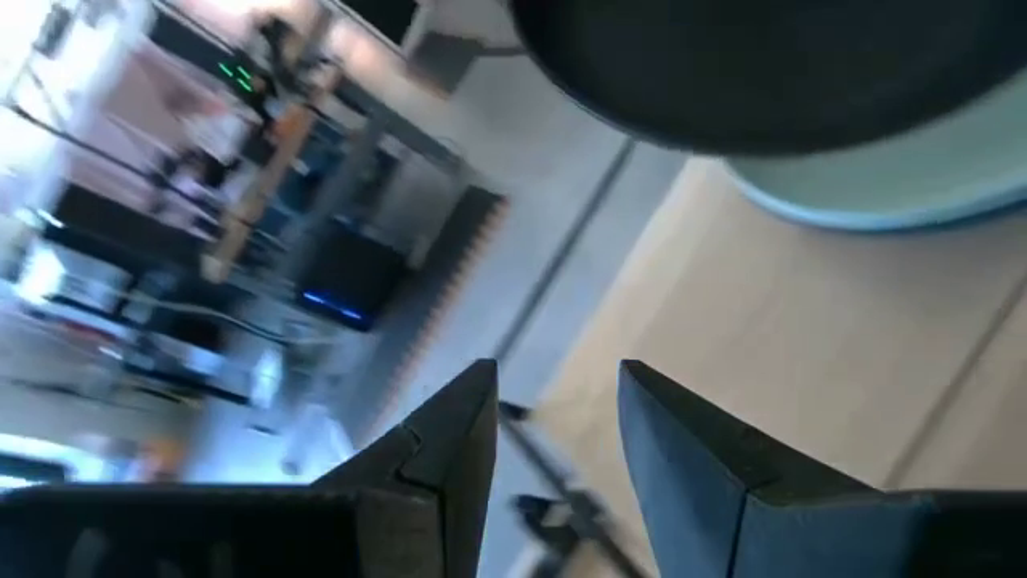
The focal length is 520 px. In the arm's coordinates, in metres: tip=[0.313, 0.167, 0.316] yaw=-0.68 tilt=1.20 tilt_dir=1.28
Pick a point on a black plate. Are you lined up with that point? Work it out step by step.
Black plate: pixel (726, 77)
Going straight down, the gripper lands at: (853, 543)
Offset right in the image ~ 0.048 m (as if seen from straight overhead; perspective puts the point's pixel left of the landing spot)
Offset up in the image ~ 0.131 m
Image right, in the arm's axes = (cos(yaw), sin(yaw)) = (cos(-0.68), sin(-0.68)) = (0.778, -0.629)
Image up, in the arm's axes = (-sin(yaw), cos(yaw)) = (0.629, 0.778)
Move = offset right * image right + offset up * image up = 0.048 * (0.778, -0.629) + 0.131 * (0.629, 0.778) = (0.120, 0.072) m
Goal = tip + move = (0.313, 0.167) + (0.120, 0.072) = (0.433, 0.239) m
Distance to move = sqrt(0.120**2 + 0.072**2) = 0.140 m
Lined up (within 0.02 m)? 0.140 >= 0.02, so no
